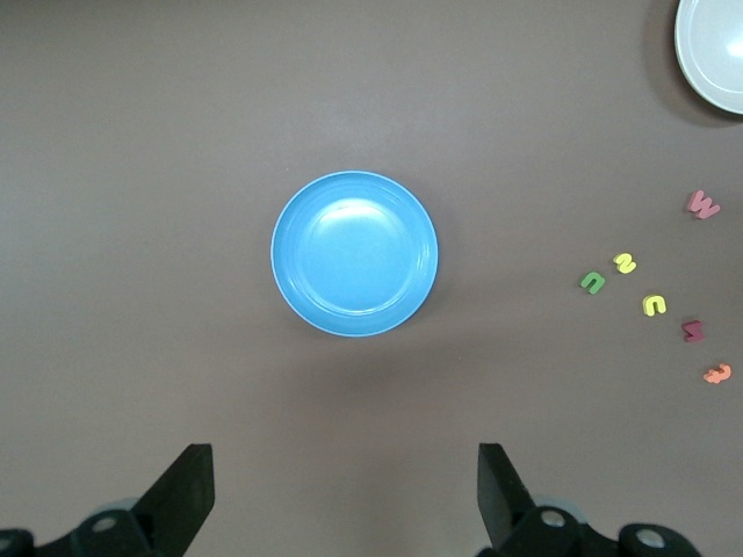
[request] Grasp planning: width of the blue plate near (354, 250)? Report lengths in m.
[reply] Approximately 0.195 meters.
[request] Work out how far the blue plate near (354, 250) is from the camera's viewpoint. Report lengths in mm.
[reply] Somewhere near 548 millimeters.
